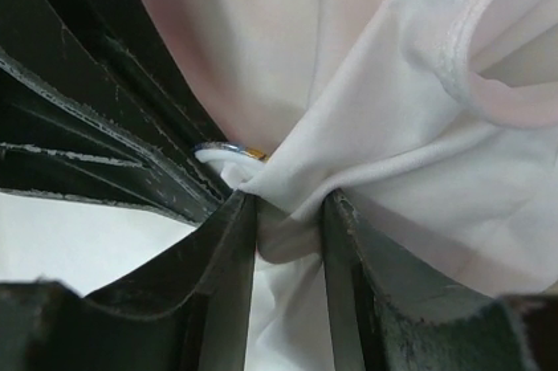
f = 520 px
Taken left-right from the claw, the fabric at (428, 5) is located 3.2 cm right.
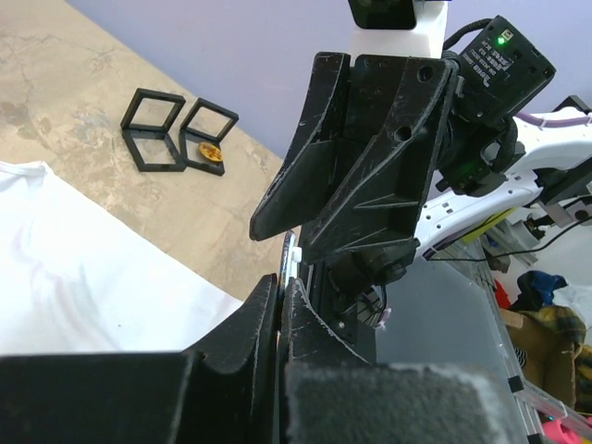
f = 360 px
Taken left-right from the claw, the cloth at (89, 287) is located 19.7 cm left.
